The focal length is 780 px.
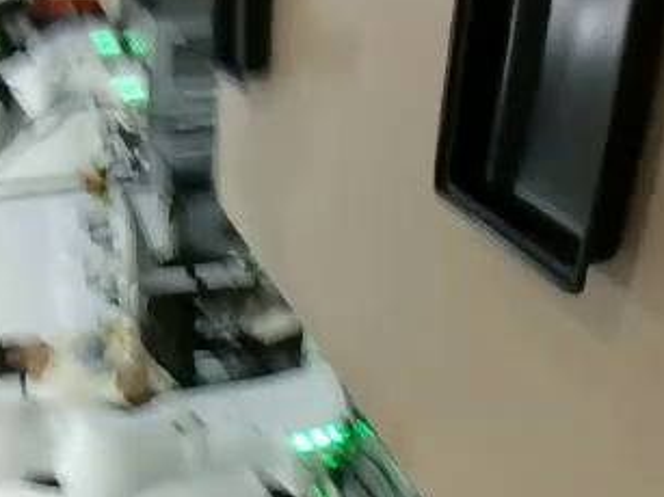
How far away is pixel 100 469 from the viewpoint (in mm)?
939

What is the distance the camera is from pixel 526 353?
41.5cm

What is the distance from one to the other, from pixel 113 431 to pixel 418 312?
1.881ft

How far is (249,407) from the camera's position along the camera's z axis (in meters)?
1.007

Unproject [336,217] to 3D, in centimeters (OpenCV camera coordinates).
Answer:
(0.4, -2.7, 66.1)

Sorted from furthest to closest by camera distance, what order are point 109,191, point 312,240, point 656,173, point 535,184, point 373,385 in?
point 109,191
point 312,240
point 373,385
point 535,184
point 656,173

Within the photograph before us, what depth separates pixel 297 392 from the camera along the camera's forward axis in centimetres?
104.1

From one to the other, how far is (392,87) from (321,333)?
10.18 inches

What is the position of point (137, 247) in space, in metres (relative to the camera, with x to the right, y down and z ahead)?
(-0.684, -0.013, 2.701)

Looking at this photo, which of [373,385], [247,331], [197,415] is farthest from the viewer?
[247,331]

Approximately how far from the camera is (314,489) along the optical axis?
40.52 inches

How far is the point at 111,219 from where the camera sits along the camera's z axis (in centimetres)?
273.3

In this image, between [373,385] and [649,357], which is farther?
[373,385]

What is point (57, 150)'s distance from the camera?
295.6 cm

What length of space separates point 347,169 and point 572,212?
28.9 cm

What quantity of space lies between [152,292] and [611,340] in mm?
2663

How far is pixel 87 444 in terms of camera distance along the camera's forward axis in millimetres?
938

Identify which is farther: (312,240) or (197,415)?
(197,415)

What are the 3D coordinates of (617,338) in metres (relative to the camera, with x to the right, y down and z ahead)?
(0.133, 0.040, 0.345)

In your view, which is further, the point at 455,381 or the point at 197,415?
the point at 197,415

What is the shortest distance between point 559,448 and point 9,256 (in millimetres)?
2531

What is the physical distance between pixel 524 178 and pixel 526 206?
0.66 inches

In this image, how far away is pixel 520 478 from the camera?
16.78 inches
